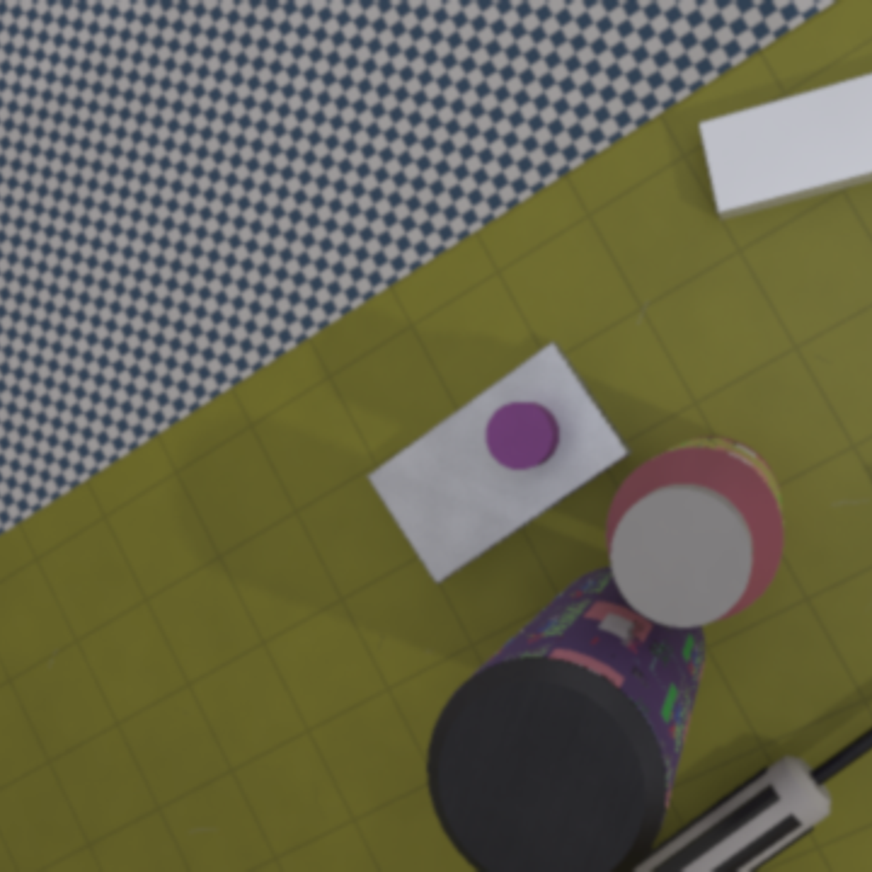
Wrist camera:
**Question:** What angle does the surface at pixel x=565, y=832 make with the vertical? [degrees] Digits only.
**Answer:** 90

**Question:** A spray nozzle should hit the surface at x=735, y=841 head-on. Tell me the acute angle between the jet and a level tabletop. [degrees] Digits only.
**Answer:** 82

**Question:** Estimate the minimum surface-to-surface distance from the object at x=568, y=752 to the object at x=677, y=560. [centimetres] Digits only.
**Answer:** 0.7

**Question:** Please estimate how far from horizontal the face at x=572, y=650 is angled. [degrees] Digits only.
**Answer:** 89

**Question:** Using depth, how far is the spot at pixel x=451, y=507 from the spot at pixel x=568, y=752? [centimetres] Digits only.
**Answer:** 14.5

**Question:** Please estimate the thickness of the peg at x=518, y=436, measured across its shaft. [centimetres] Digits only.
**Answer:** 2.2

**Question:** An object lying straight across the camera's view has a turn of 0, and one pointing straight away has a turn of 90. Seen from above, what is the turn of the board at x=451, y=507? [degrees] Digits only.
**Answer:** 35

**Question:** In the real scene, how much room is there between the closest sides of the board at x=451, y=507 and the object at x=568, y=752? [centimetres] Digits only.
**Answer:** 2.5

